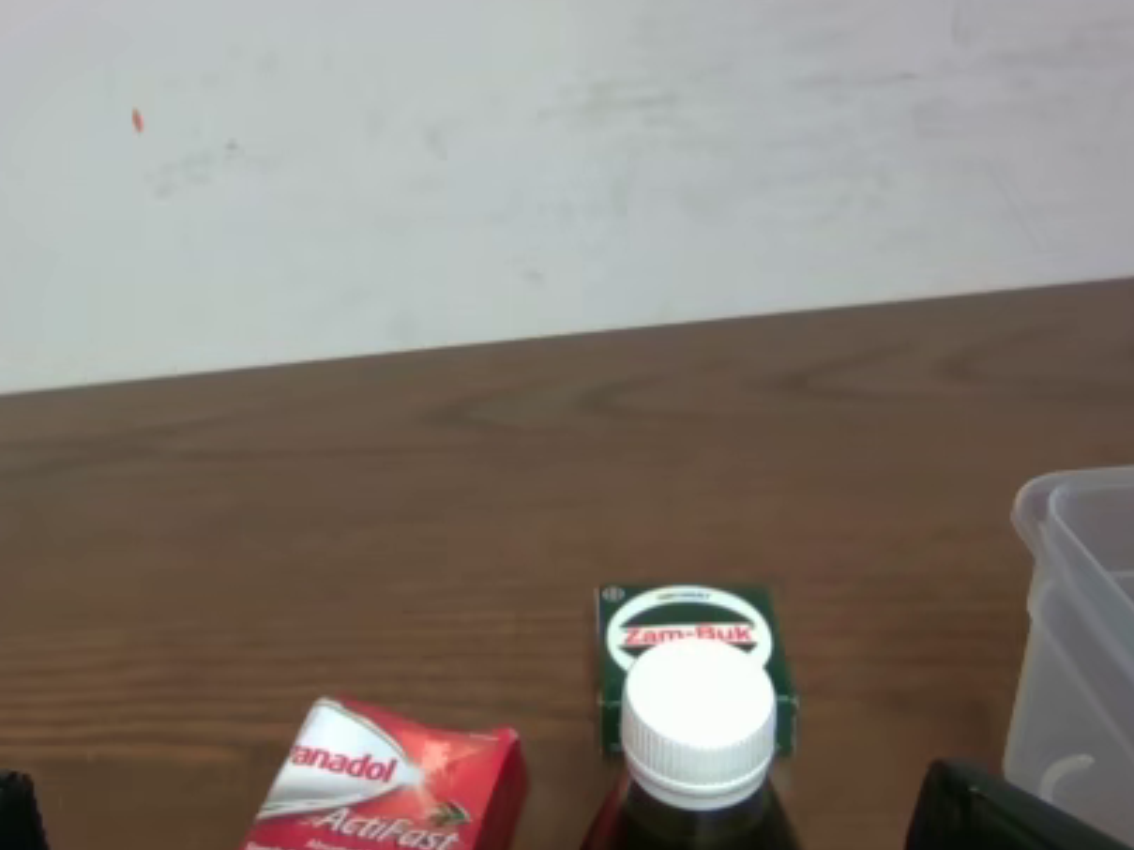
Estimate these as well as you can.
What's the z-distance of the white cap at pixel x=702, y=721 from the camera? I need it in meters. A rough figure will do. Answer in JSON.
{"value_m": 0.18}
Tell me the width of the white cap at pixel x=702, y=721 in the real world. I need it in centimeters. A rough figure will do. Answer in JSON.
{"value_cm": 3}
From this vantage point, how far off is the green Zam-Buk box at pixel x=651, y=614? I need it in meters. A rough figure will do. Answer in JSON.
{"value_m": 0.33}
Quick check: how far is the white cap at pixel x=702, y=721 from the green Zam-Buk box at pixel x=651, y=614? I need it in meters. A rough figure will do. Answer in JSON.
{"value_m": 0.15}
